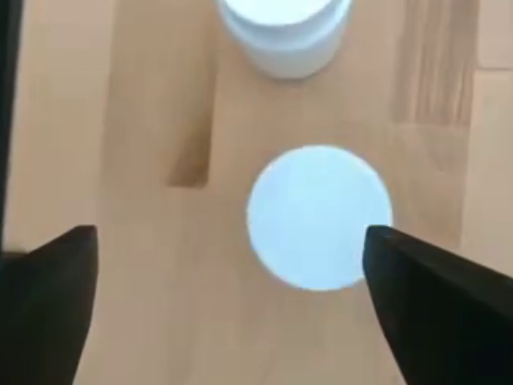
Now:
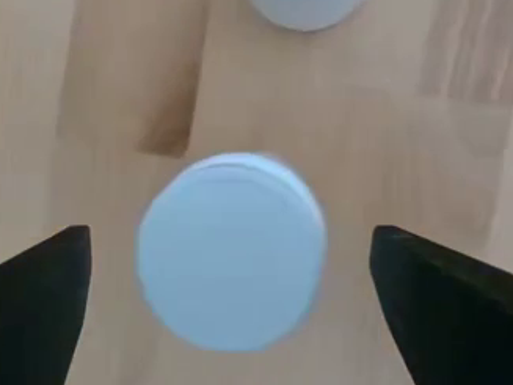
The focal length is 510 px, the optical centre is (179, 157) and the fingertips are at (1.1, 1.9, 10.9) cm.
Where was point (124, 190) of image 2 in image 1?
[157, 218]
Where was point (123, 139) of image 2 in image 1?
[153, 176]
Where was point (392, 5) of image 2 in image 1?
[365, 51]
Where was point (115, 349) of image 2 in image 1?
[156, 351]
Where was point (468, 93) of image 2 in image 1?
[431, 118]
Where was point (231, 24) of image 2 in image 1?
[235, 77]
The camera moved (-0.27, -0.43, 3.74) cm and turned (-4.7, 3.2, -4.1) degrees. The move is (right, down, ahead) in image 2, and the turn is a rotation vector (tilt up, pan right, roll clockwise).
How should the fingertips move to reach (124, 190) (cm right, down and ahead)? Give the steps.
Same point in image 1: (157, 218)
Lens distortion: small
Corrected for the turn = (157, 218) rotated by (4.7, -3.2, 4.1) degrees = (126, 173)
Parallax in y = 173 - 190 = -17 px
Pixels from centre = 173 - 157 = 16 px
Depth = (focal length * move down - pixels from centre * move ahead) / parallax = (510 * (-0.43) - 16 * 3.74) / (-17) = (-219.3 - 59.84) / (-17) = -279.14 / (-17) = 16.4 cm
Right of the camera = (x - centre x) * depth / focal length = (124 - 179) * 16.4 / 510 = -1.8 cm
Down from the camera = (y - centre y) * depth / focal length = (190 - 157) * 16.4 / 510 = 1.1 cm
From the fingertips = (right, down, depth) - fingertips = (-1.8, 1.1, 16.4) - (1.1, 1.9, 10.9) = (-2.9, -0.8, 5.5) cm
Would closing now pinch that exact spot? no
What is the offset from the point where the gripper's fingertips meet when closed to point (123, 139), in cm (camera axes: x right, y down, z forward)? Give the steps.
Same point in image 1: (153, 176)
Lens distortion: small
Corrected for the turn = (153, 176) rotated by (4.7, -3.2, 4.1) degrees = (125, 131)
Parallax in y = 131 - 139 = -8 px, too small to triangulate
Depth by eye ~ 17.2 cm
Right of the camera = (x - centre x) * depth / focal length = (123 - 179) * 17.2 / 510 = -1.9 cm
Down from the camera = (y - centre y) * depth / focal length = (139 - 157) * 17.2 / 510 = -0.6 cm
From the fingertips = (right, down, depth) - fingertips = (-1.9, -0.6, 17.2) - (1.1, 1.9, 10.9) = (-3.0, -2.5, 6.3) cm
Would closing now pinch that exact spot? no
